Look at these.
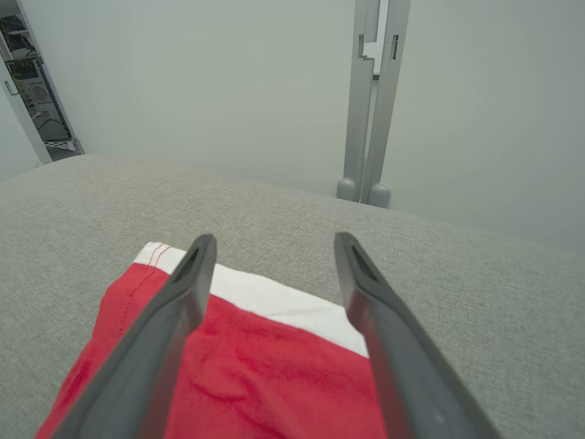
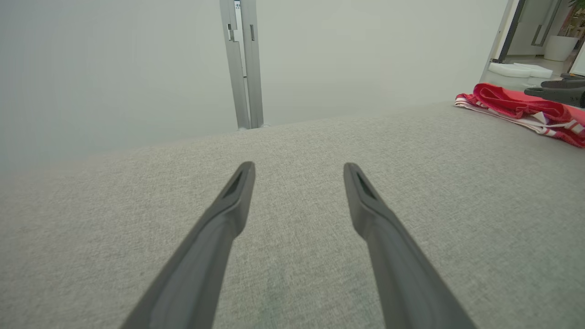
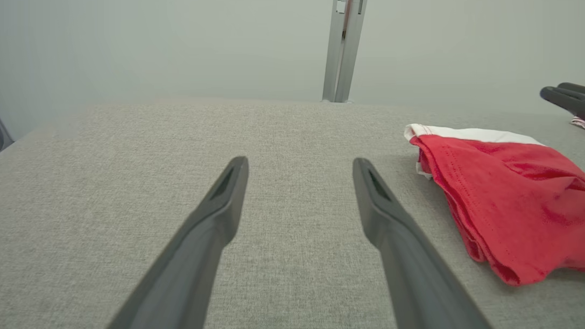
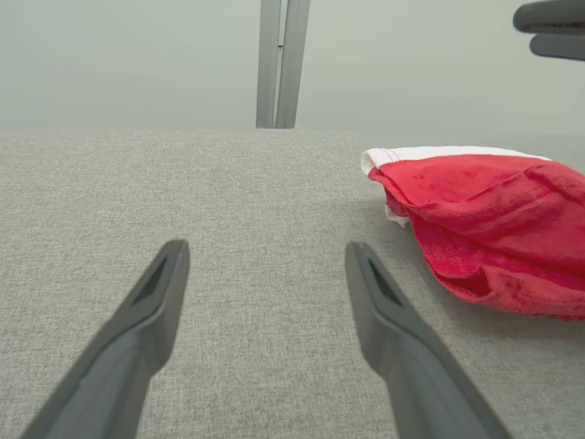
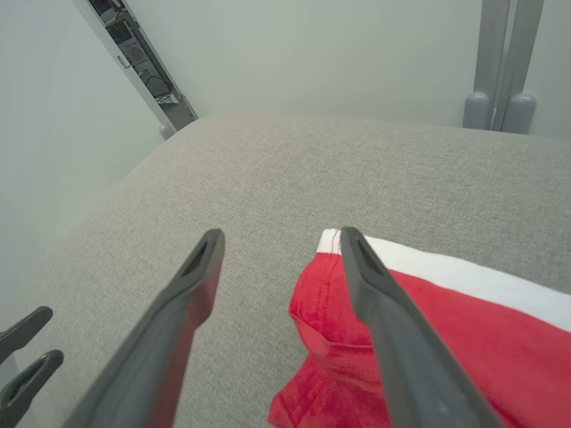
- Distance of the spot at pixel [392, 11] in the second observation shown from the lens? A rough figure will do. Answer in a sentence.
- The spot at pixel [392, 11] in the second observation shown has a depth from the camera of 64 centimeters.
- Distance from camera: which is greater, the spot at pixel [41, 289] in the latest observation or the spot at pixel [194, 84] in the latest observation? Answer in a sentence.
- Given the spot at pixel [41, 289] in the latest observation and the spot at pixel [194, 84] in the latest observation, the farther one from the lens is the spot at pixel [194, 84] in the latest observation.
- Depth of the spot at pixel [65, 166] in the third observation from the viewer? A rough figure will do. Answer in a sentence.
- The camera sees the spot at pixel [65, 166] in the third observation at a depth of 27 centimeters.
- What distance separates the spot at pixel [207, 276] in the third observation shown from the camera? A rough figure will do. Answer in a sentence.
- The photo places the spot at pixel [207, 276] in the third observation shown at a depth of 7 centimeters.
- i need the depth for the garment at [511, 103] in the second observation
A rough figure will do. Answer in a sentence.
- The distance from the camera to the garment at [511, 103] in the second observation is 36 centimeters.
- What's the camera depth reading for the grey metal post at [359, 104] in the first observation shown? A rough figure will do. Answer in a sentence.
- From where the picture was taken, the grey metal post at [359, 104] in the first observation shown is about 57 centimeters away.
